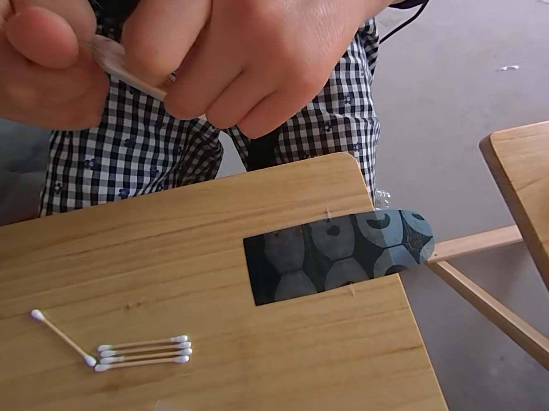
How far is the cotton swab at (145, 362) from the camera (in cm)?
20.2
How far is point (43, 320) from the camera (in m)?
0.205
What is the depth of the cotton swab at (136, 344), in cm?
20.5
